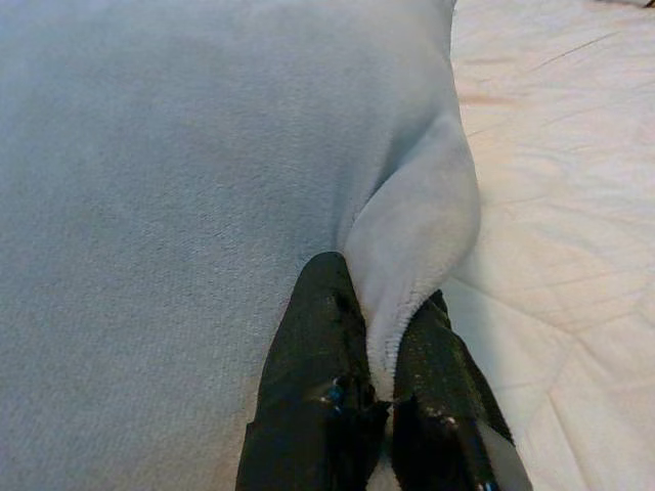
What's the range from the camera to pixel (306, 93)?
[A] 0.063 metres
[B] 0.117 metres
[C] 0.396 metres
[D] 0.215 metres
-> B
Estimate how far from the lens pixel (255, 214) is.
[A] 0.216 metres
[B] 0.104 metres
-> B
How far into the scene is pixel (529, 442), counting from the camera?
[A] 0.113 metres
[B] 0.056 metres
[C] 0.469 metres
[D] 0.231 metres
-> D
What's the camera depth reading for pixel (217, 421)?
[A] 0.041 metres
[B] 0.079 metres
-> B
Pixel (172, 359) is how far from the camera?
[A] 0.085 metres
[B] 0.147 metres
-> A
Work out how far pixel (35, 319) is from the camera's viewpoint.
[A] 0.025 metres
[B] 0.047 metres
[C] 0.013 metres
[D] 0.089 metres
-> D
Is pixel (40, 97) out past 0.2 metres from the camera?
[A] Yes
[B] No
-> B
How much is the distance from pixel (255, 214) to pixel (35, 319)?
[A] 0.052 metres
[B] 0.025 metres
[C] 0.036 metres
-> A
